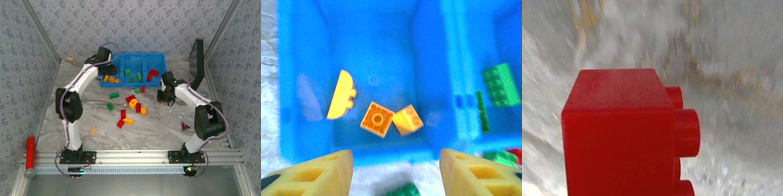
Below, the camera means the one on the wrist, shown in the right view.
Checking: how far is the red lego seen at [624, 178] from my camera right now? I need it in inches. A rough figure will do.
It's about 2 inches away.
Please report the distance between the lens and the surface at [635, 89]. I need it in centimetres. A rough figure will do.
Somewhere near 7 centimetres.
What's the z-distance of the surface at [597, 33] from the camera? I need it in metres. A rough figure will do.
Approximately 0.15 metres.
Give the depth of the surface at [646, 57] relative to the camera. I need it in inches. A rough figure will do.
The camera is 6 inches from the surface at [646, 57].
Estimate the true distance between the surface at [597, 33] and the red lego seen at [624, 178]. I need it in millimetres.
It's about 108 millimetres.
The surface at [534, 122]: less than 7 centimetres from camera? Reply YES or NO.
NO
